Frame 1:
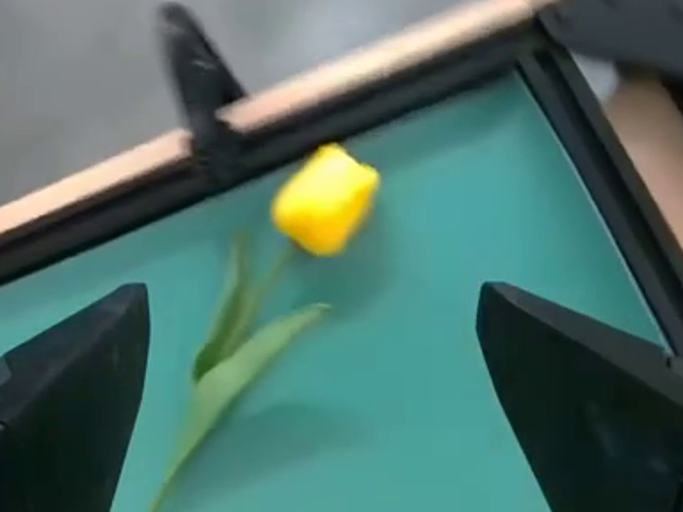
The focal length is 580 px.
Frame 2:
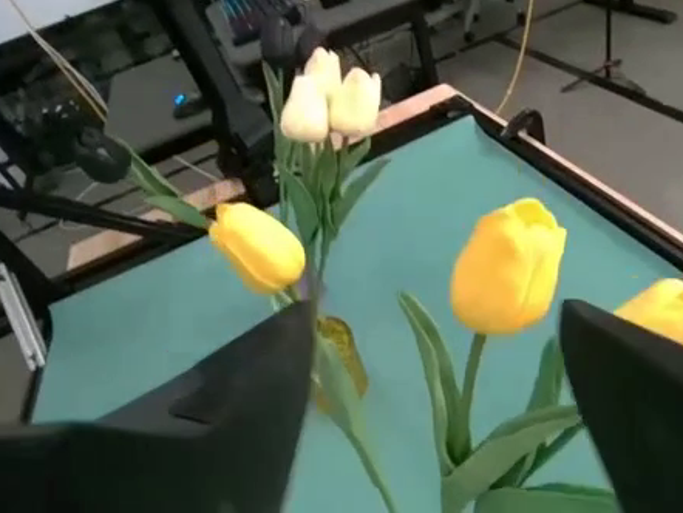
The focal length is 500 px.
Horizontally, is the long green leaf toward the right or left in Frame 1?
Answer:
Left
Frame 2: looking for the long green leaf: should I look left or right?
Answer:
Left
